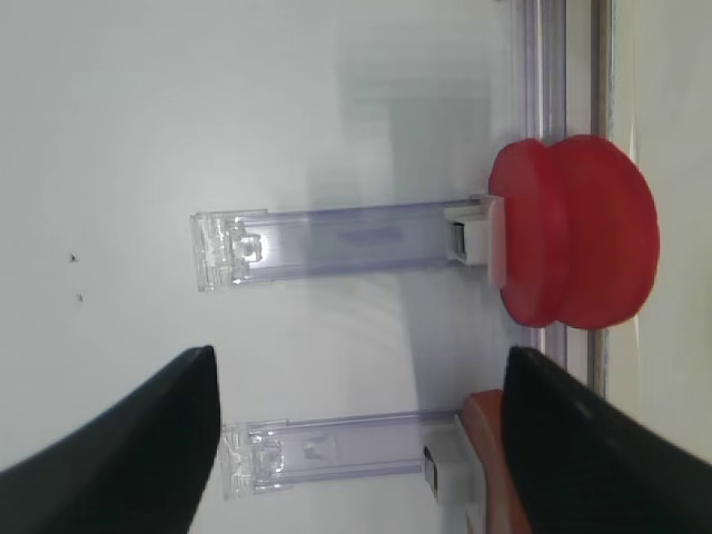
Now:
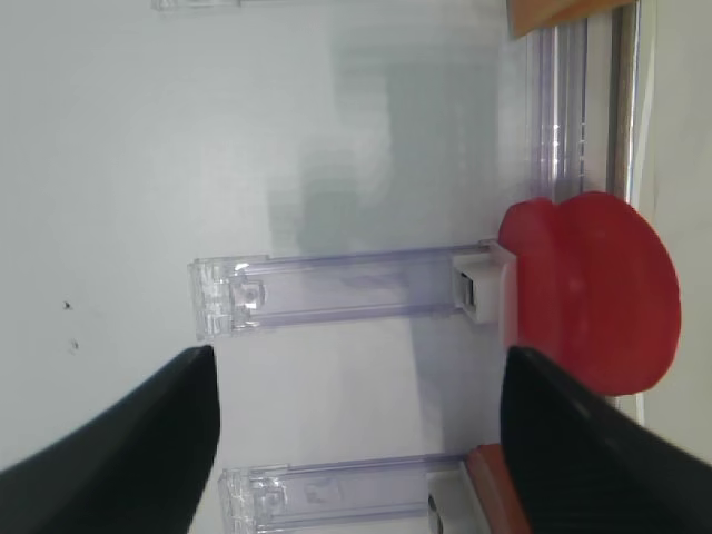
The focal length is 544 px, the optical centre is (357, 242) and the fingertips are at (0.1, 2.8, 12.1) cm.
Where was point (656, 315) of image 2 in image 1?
[637, 241]
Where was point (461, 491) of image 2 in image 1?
[455, 443]
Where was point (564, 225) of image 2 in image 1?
[551, 165]
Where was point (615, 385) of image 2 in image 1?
[600, 315]
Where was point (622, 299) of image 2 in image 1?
[604, 229]
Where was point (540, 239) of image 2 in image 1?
[527, 179]
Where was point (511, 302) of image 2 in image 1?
[499, 242]
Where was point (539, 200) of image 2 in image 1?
[527, 141]
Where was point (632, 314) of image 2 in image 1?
[614, 242]
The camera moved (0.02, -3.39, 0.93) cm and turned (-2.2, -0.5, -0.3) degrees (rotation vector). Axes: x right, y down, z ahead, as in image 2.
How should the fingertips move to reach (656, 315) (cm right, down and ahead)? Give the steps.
Match in image 1: (637, 241)
Lens distortion: small
Without the rotation = (637, 241) rotated by (2.2, 0.5, 0.3) degrees = (643, 222)
Disparity in y = 222 - 315 = -93 px
Pixels from centre = 222 - 242 = -20 px
Depth = (focal length * move down - pixels from centre * move ahead) / disparity = (544 * (-3.39) - (-20) * 0.93) / (-93) = (-1844.16 - (-18.6)) / (-93) = -1825.56 / (-93) = 19.6 cm
Right of the camera = (x - centre x) * depth / focal length = (656 - 357) * 19.6 / 544 = 10.8 cm
Down from the camera = (y - centre y) * depth / focal length = (315 - 242) * 19.6 / 544 = 2.6 cm
From the fingertips = (right, down, depth) - fingertips = (10.8, 2.6, 19.6) - (0.1, 2.8, 12.1) = (10.7, -0.2, 7.5) cm
Would closing now pinch that exact spot? no
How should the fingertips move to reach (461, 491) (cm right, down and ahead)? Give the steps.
Match in image 1: (455, 443)
Lens distortion: small
Without the rotation = (455, 443) rotated by (2.2, 0.5, 0.3) degrees = (458, 420)
Disparity in y = 420 - 491 = -71 px
Pixels from centre = 420 - 242 = 178 px
Depth = (focal length * move down - pixels from centre * move ahead) / disparity = (544 * (-3.39) - 178 * 0.93) / (-71) = (-1844.16 - 165.54) / (-71) = -2009.7 / (-71) = 28.3 cm
Right of the camera ≈ 5.4 cm
Down from the camera ≈ 12.8 cm
From the fingertips = (right, down, depth) - fingertips = (5.4, 12.8, 28.3) - (0.1, 2.8, 12.1) = (5.3, 10.0, 16.2) cm
Would closing now pinch that exact spot? no
